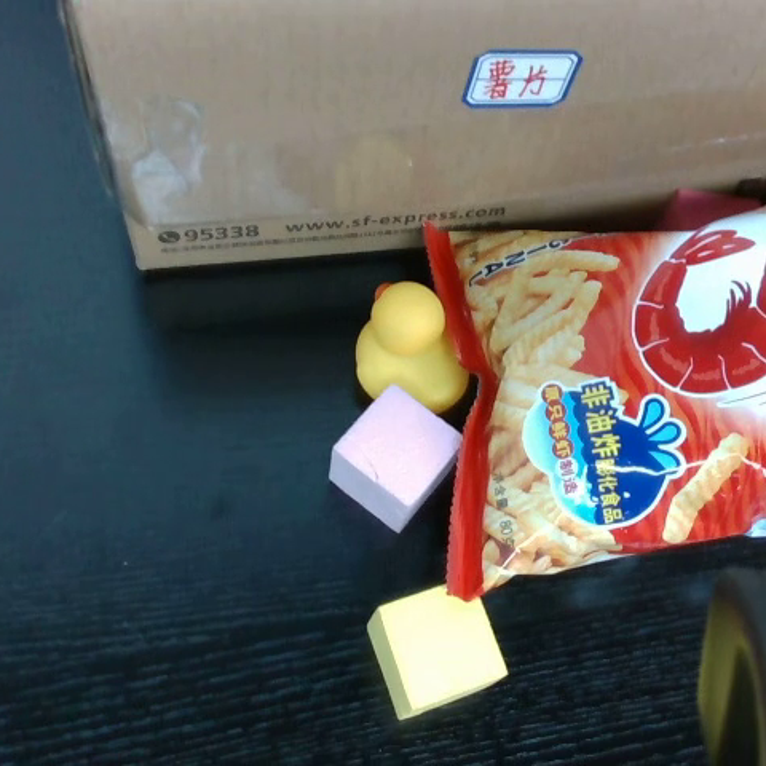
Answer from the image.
Which way should the snack at column 690, row 386 slide to get closer to the centre of the photo, left or right?
1: right
2: left
Answer: 2: left
Which direction, left or right, would the snack at column 690, row 386 need to go to end up on the other side of the yellow duck at column 402, row 347 as seen by the camera?
1: left
2: right
Answer: 1: left
